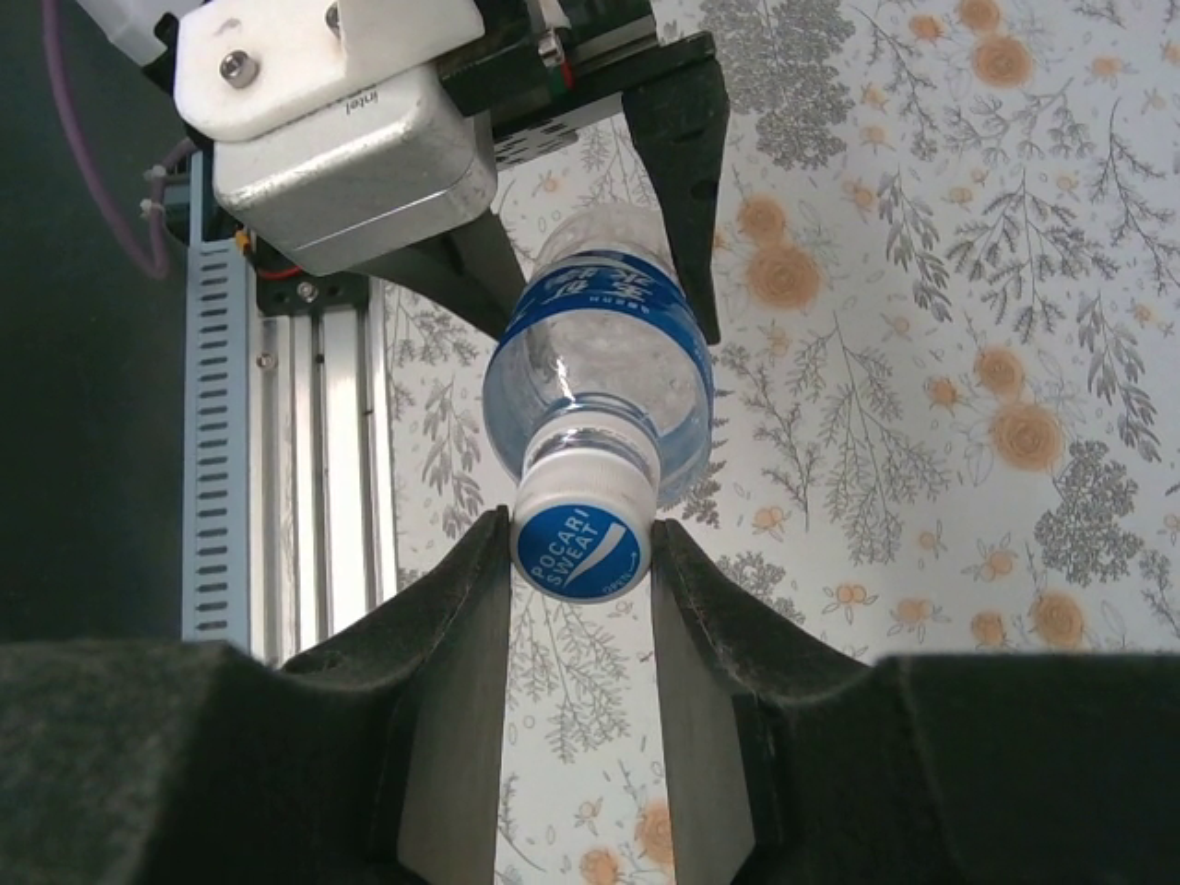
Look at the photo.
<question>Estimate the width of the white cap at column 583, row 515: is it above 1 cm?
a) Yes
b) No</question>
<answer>a) Yes</answer>
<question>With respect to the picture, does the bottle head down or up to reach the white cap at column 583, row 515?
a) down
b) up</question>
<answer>a) down</answer>
